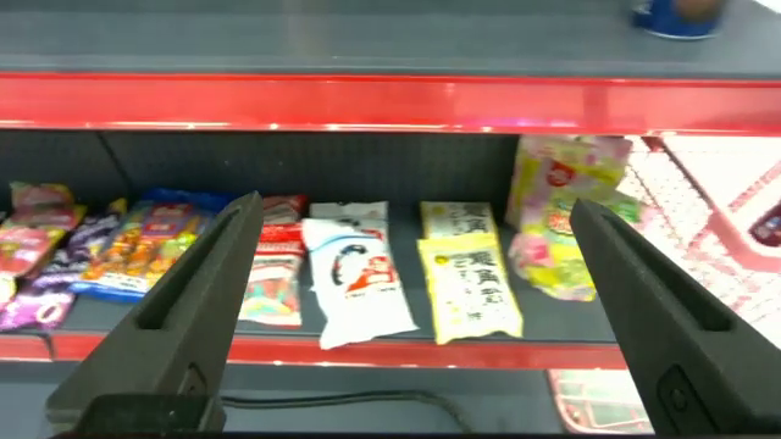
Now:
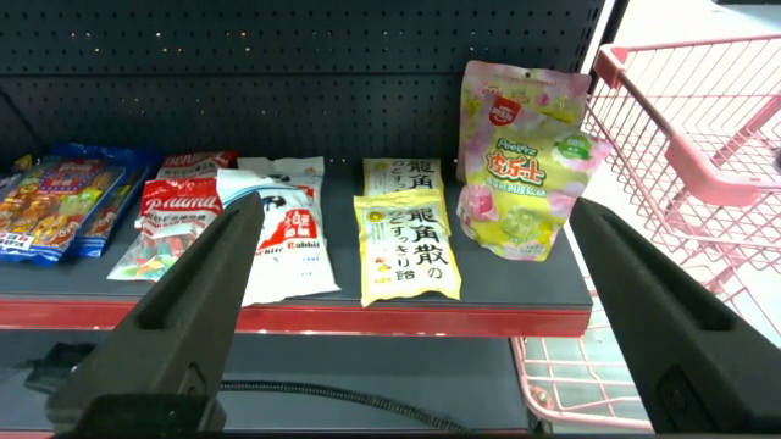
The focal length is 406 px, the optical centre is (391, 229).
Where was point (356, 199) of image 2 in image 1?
[421, 242]
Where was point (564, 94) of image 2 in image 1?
[609, 155]
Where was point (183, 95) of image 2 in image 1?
[266, 149]
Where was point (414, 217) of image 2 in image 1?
[475, 261]
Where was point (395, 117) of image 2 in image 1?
[454, 168]
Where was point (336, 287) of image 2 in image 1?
[415, 326]
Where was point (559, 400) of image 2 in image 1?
[593, 419]
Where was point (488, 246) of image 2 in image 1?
[541, 287]
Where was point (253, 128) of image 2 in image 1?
[324, 176]
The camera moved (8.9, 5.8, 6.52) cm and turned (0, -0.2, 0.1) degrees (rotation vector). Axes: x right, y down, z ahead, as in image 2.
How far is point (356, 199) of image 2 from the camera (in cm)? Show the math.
Same point in image 1: (421, 242)
Lens distortion: small
Without the rotation = (421, 242) rotated by (0, 0.2, -0.1) degrees = (422, 242)
Disparity in x = 422 − 356 = 66 px
Pixels from centre = 422 − 391 = 31 px
Depth = (focal length × move right − pixels from centre × move ahead) ÷ disparity = (406 × 8.9 − 31 × 6.52) ÷ 66 = (3613.4 − 202.12) ÷ 66 = 3411.28 ÷ 66 = 51.7 cm
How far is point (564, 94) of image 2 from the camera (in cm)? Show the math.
Same point in image 1: (609, 155)
Lens distortion: small
Without the rotation = (609, 155) rotated by (0, 0.2, -0.1) degrees = (611, 154)
Disparity in y = 154 − 94 = 60 px
Pixels from centre = 154 − 229 = -75 px
Depth = (focal length × move down − pixels from centre × move ahead) ÷ disparity = (406 × 5.8 − (-75) × 6.52) ÷ 60 = (2354.8 − (-489)) ÷ 60 = 2843.8 ÷ 60 = 47.4 cm
